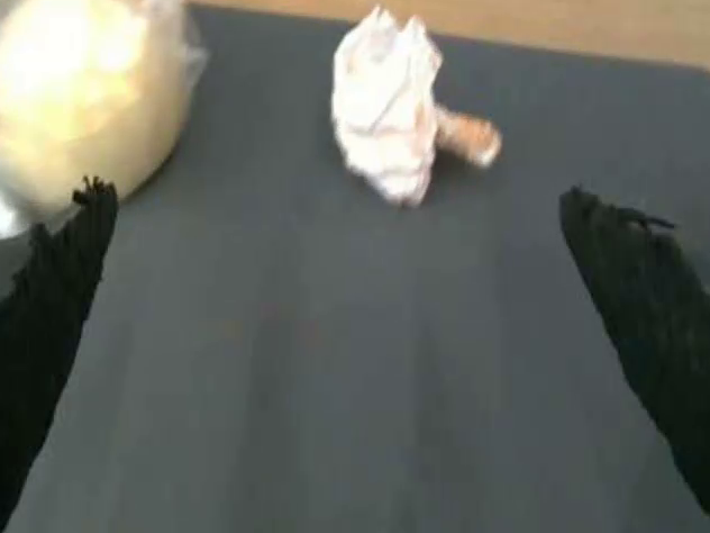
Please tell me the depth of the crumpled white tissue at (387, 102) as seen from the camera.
roughly 20.6 centimetres

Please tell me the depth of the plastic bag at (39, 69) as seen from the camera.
roughly 17.9 centimetres

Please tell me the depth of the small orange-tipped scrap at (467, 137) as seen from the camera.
roughly 21.6 centimetres

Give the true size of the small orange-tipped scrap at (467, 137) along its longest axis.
roughly 2.7 centimetres

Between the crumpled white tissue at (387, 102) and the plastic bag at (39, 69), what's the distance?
roughly 12.2 centimetres

